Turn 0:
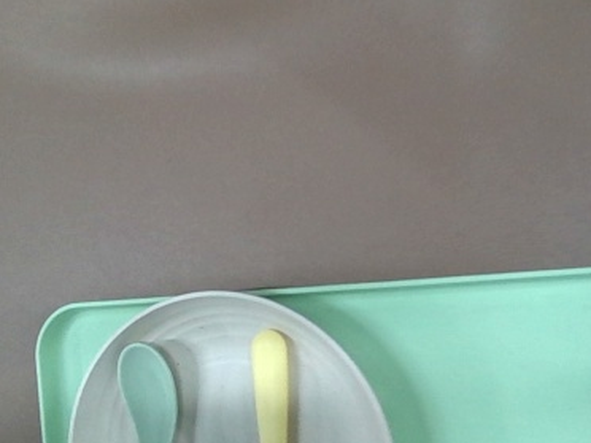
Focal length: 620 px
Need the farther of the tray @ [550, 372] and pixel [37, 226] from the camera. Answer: Pixel [37, 226]
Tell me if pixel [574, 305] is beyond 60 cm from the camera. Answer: No
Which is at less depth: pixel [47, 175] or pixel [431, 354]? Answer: Pixel [431, 354]
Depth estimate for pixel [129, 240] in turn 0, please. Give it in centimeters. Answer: About 39.8 cm
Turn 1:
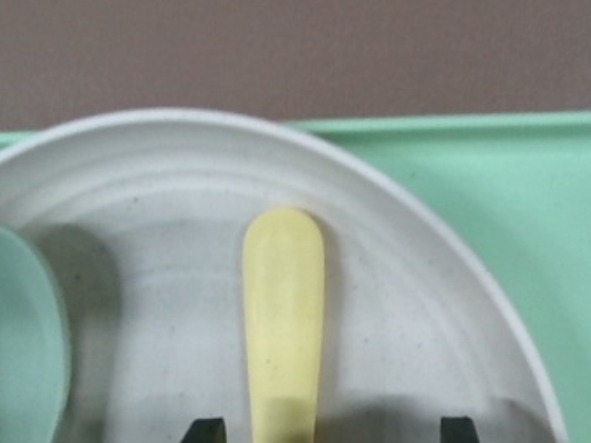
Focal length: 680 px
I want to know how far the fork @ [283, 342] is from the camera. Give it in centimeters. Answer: About 18.0 cm
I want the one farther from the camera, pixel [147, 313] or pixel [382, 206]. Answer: Pixel [147, 313]
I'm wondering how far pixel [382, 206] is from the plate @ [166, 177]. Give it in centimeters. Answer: About 6.1 cm
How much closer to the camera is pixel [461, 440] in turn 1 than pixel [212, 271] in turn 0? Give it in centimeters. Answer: 23.4 cm
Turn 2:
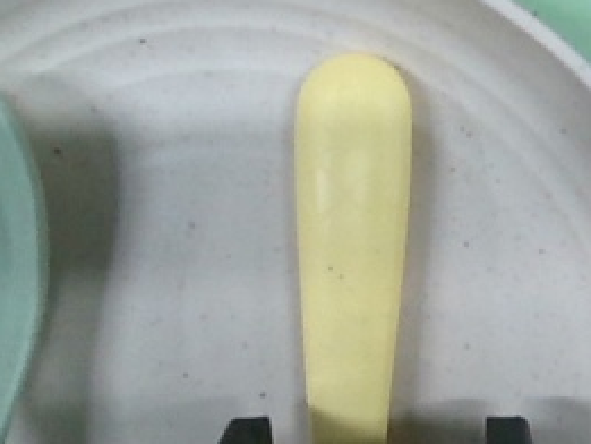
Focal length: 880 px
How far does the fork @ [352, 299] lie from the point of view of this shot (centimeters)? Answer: About 16.5 cm
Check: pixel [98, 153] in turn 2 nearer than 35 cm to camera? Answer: Yes
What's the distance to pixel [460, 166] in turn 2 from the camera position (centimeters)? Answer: About 16.6 cm
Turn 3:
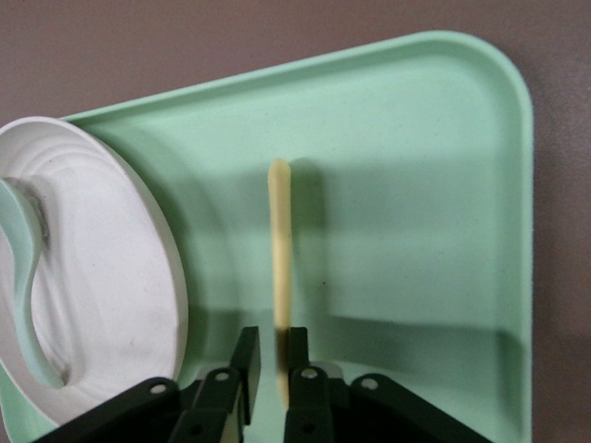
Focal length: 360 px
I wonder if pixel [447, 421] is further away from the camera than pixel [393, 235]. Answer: No
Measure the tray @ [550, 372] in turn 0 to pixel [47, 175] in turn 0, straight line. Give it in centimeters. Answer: About 33.6 cm
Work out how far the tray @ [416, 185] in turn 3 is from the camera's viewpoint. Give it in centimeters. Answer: About 13.9 cm
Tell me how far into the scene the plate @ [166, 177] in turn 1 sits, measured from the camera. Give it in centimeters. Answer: About 18.8 cm
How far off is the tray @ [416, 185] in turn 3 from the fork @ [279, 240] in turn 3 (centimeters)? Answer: About 6.2 cm
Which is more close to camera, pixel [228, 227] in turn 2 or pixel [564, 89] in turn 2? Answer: Pixel [564, 89] in turn 2
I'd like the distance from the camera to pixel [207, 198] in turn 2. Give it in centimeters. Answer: About 18.0 cm
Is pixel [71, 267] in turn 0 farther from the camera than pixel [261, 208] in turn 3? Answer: Yes
